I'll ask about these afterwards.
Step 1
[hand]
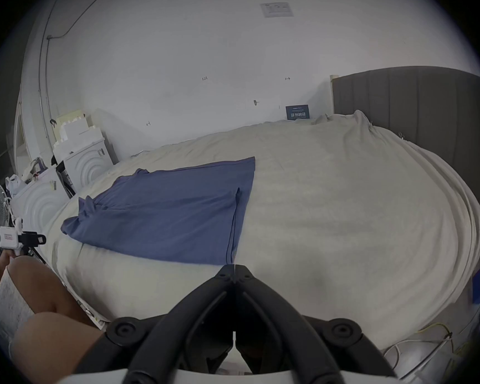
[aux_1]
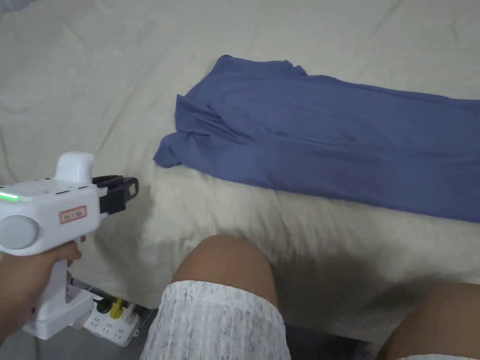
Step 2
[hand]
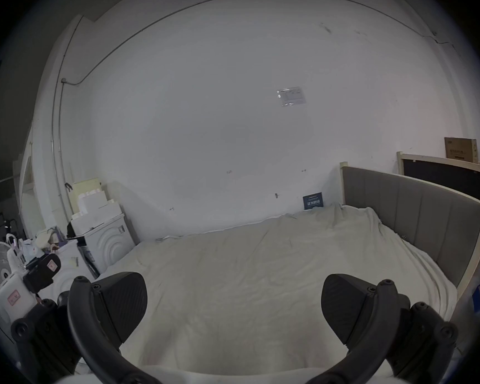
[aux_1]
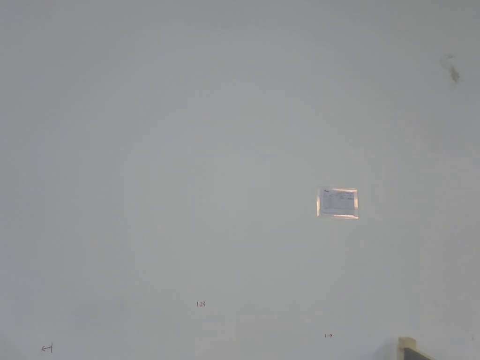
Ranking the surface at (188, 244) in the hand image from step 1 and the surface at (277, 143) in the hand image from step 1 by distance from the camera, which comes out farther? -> the surface at (277, 143) in the hand image from step 1
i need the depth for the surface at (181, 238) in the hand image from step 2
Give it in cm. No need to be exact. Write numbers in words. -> one hundred twenty-six centimetres
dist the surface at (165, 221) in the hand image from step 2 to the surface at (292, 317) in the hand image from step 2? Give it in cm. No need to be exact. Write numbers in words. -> one hundred forty-two centimetres
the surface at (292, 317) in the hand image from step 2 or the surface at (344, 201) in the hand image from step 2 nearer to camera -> the surface at (292, 317) in the hand image from step 2
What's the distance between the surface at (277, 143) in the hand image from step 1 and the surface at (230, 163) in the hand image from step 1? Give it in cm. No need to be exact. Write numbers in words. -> twenty-one centimetres
